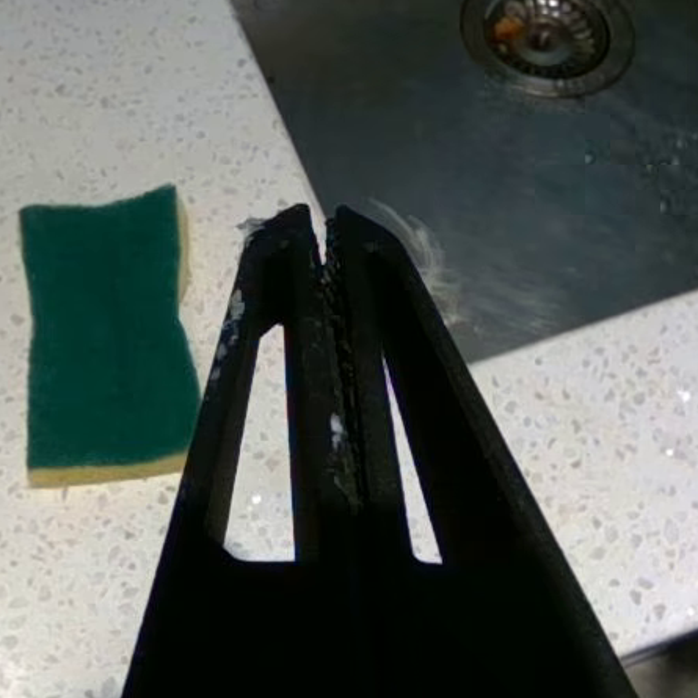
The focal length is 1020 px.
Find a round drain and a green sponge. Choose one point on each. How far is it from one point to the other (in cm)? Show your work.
Round drain: pixel (543, 13), depth ~ 71.1 cm
Green sponge: pixel (112, 385), depth ~ 32.9 cm
Difference across the image ~ 34.1 cm
Depth difference = 71.1 - 32.9 = 38.2 cm
Straight-line distance = sqrt(difference across the image**2 + depth difference**2) = sqrt(34.1**2 + 38.2**2) = 51.2 cm
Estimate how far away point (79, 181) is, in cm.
37.4
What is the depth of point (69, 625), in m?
0.303
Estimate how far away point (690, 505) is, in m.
0.318
